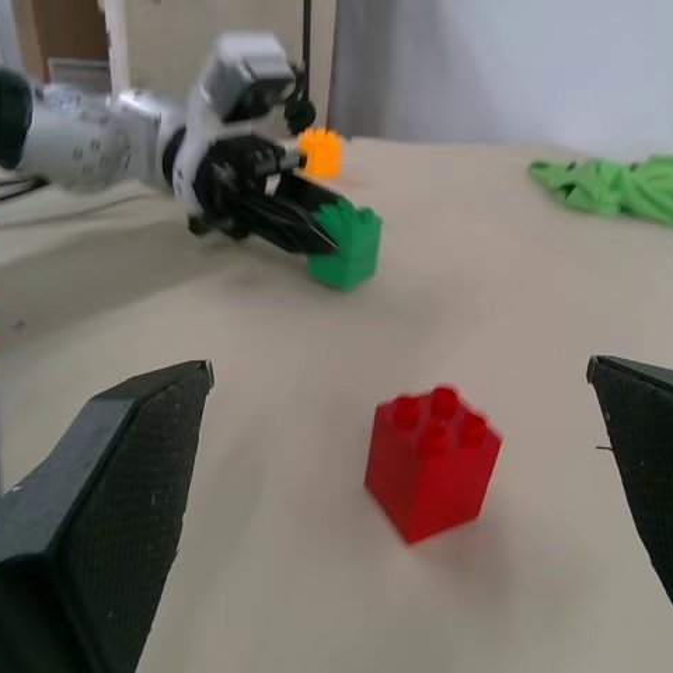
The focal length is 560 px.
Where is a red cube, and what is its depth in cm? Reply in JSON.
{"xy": [433, 447], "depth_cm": 16.7}
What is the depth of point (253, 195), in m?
0.336
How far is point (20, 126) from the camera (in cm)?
31.3
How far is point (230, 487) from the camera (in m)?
0.197
